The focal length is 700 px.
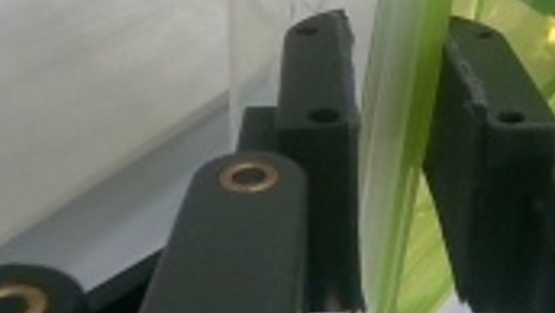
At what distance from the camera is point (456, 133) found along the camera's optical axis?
0.091 meters

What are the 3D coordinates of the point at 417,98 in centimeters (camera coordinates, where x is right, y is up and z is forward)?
(2.1, 0.9, 10.2)

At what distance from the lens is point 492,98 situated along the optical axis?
0.086m

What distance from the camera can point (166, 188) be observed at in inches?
14.19

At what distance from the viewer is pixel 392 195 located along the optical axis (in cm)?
11.4

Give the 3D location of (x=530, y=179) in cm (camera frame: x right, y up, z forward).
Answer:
(3.0, -0.3, 8.2)

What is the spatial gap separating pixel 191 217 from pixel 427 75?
46 millimetres

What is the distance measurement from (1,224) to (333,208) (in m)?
0.256

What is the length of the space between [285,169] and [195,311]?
0.023m

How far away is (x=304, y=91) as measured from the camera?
0.091m

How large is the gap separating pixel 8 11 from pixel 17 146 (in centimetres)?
8.4

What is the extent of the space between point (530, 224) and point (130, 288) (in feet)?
0.153

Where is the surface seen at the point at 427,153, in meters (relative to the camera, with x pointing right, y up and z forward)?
(0.023, 0.001, 0.107)

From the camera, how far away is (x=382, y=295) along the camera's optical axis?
134 millimetres

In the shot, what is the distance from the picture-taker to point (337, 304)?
90mm

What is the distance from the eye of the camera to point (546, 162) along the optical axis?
0.081 meters

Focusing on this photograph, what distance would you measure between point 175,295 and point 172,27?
35.5 cm

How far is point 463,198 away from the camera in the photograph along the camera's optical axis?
0.088 metres
